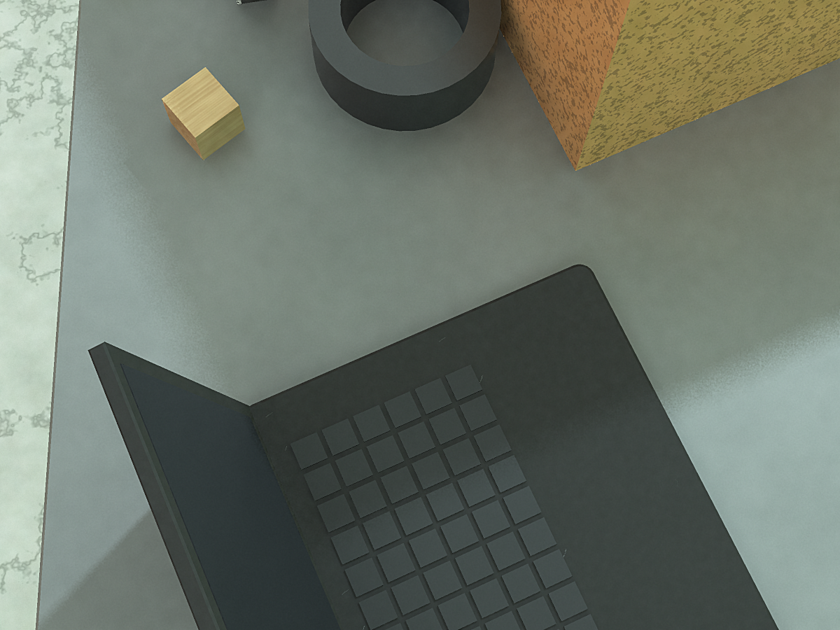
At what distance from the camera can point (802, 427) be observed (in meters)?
0.746

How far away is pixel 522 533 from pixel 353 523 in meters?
0.093

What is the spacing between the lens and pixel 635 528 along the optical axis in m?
0.716

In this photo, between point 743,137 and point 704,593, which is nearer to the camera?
point 704,593

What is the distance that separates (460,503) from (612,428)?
0.313ft

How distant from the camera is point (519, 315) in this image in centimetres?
75.1

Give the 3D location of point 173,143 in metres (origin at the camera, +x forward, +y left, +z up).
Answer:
(0.792, 0.149, 0.104)

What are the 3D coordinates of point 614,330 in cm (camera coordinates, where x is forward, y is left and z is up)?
(74.9, -11.2, -0.9)

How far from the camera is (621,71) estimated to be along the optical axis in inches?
26.59

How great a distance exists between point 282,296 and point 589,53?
22.6cm

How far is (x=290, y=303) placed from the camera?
764 millimetres

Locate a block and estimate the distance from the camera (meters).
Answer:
[204,113], 0.763 meters

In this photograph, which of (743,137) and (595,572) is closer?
(595,572)

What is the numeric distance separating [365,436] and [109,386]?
0.710 ft

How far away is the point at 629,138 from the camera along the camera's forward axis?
780 millimetres

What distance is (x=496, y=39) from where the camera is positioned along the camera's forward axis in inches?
30.30

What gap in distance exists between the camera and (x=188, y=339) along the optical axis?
75.6cm
